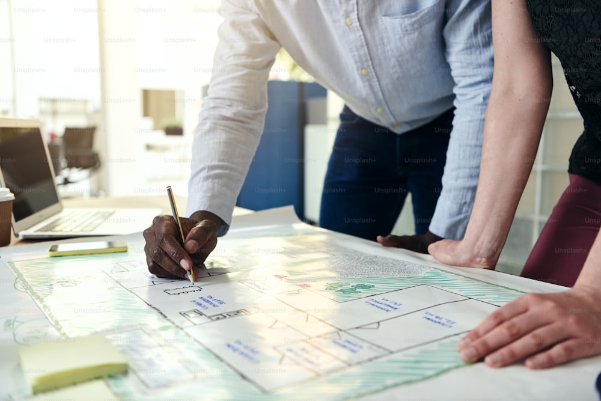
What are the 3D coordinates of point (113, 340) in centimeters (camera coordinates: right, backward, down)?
(-19, -51, 15)

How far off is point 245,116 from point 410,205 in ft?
5.20

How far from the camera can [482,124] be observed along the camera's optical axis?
94 centimetres

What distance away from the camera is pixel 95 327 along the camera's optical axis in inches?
21.6

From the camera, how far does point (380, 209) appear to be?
1.35m

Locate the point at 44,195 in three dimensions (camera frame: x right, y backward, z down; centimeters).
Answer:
(-68, -131, -1)

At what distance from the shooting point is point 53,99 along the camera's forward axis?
547 cm

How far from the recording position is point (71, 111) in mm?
5602

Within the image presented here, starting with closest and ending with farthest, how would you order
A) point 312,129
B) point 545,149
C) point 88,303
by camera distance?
point 88,303
point 545,149
point 312,129

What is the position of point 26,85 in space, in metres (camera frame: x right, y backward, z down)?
(-2.96, -5.28, -1.24)

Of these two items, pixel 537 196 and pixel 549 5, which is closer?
pixel 549 5

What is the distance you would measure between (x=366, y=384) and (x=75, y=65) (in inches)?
226

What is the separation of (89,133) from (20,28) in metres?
1.42

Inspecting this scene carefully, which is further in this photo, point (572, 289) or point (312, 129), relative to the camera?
point (312, 129)

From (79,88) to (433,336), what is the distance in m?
5.65

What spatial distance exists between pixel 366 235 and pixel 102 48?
491 centimetres

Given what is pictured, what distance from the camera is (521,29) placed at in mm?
807

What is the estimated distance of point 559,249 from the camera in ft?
2.85

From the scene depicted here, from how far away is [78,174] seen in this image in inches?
256

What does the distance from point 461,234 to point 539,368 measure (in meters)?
0.54

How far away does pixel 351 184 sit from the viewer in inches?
52.7

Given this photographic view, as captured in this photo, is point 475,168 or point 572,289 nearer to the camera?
point 572,289

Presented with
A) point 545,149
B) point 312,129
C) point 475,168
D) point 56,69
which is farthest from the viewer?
point 56,69
